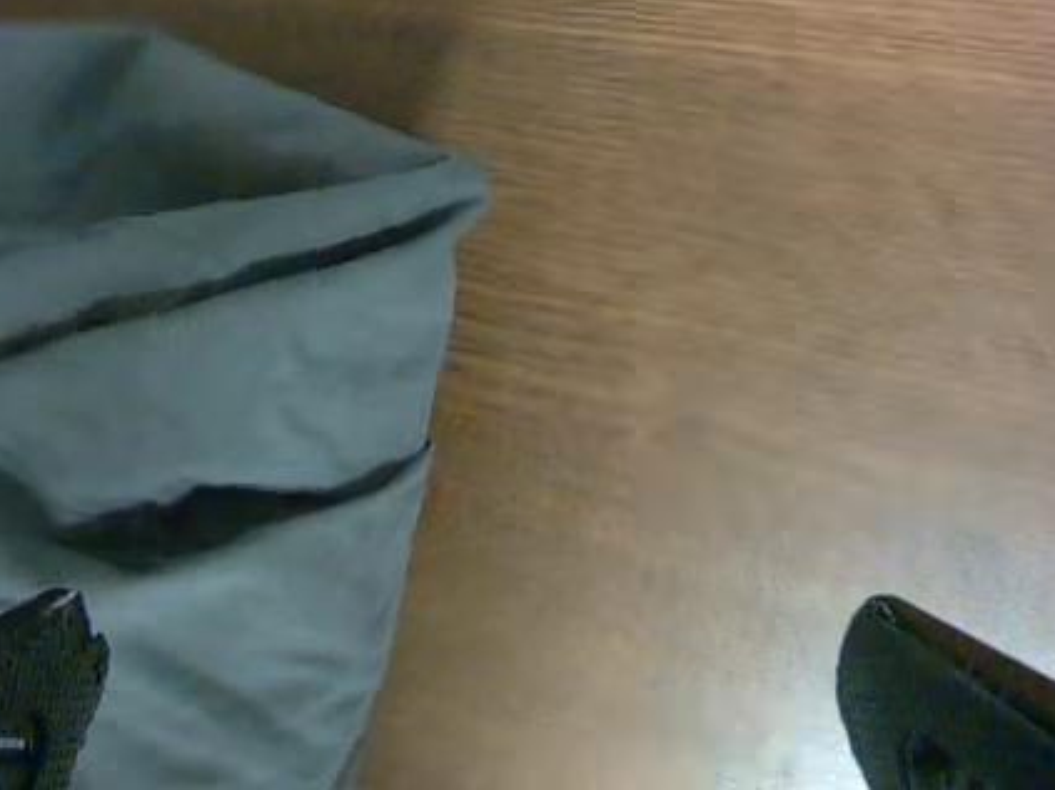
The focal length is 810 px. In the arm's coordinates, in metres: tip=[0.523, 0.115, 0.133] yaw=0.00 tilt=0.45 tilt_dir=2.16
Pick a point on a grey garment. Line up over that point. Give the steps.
Grey garment: pixel (68, 262)
Spot straight below the gripper: (597, 437)
Error right in the picture: about -0.127 m
Error up in the picture: about 0.046 m
Picture right, in the arm's axes = (cos(yaw), sin(yaw)) = (cos(0.00), sin(0.00)) = (1.000, 0.000)
Picture up, in the arm's axes = (-sin(yaw), cos(yaw)) = (0.000, 1.000)
Move = error right * picture right + error up * picture up = -0.127 * (1.000, 0.000) + 0.046 * (0.000, 1.000) = (-0.127, 0.046) m
Goal = tip + move = (0.523, 0.115) + (-0.127, 0.046) = (0.396, 0.161) m
Distance to move = sqrt((-0.127)^2 + 0.046^2) = 0.135 m
Lined up before the move (within 0.02 m)? 0.135 >= 0.02, so no
